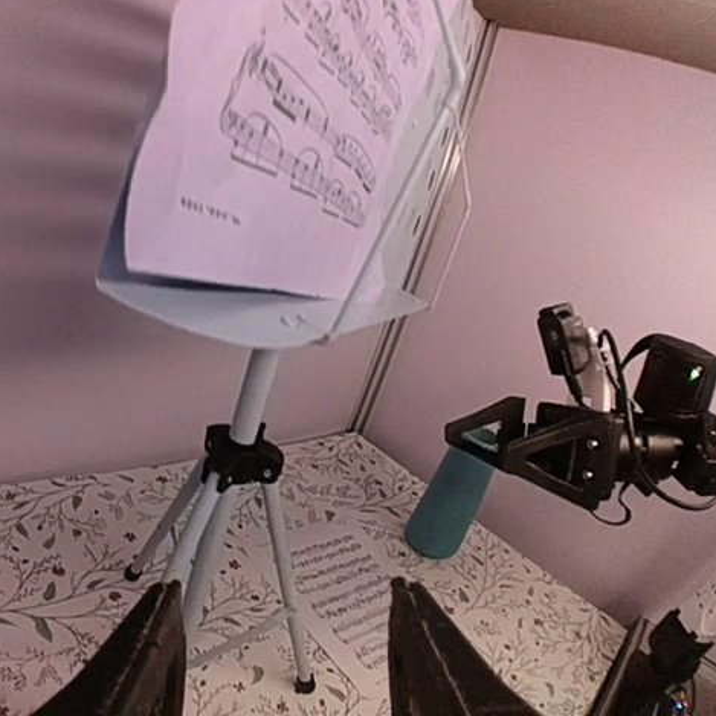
> I need to point straight at the sheet-music page located at (295, 78). How much left/right, how much up/down, in centimeters?
The move is 0.2 centimeters to the right and 9.7 centimeters up.
> How far forward, along the gripper's axis, is the sheet-music page located at (295, 78) from the tips of the jaws, in centimeters?
10.2 centimeters from the fingertips.
